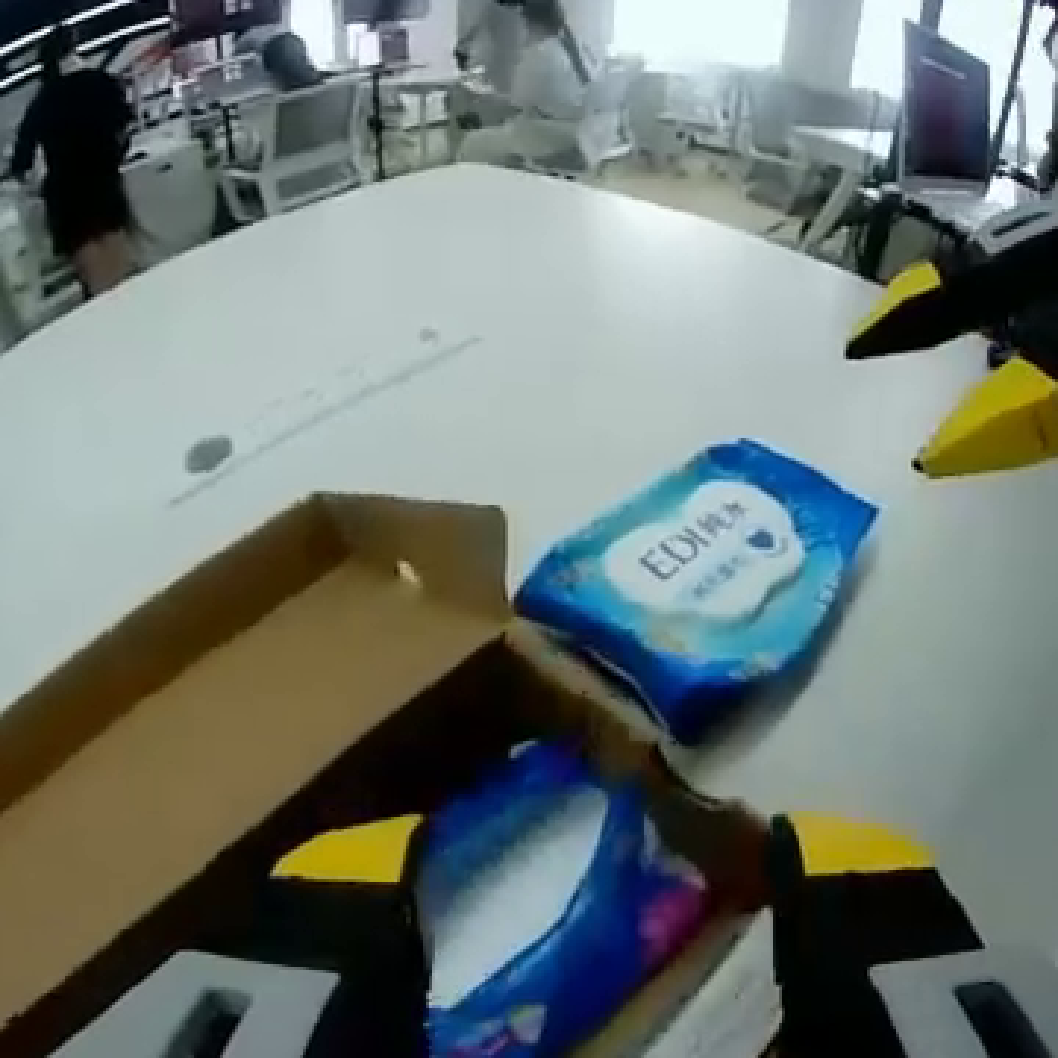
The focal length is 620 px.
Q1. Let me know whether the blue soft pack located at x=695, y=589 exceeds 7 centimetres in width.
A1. Yep.

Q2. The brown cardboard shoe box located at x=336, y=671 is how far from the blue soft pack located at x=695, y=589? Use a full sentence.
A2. A string stretched from the blue soft pack located at x=695, y=589 to the brown cardboard shoe box located at x=336, y=671 would measure 15.9 centimetres.

